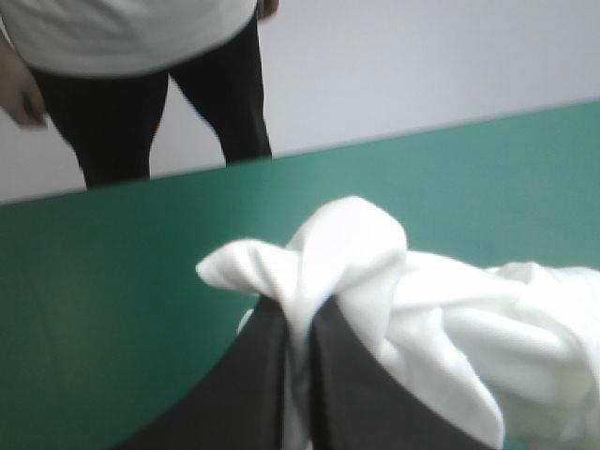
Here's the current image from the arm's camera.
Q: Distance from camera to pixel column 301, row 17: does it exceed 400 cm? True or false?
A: False.
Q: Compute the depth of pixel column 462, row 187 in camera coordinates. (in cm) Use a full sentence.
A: The distance from the camera to pixel column 462, row 187 is 59.6 cm.
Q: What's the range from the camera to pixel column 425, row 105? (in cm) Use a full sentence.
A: The distance from the camera to pixel column 425, row 105 is 157.1 cm.
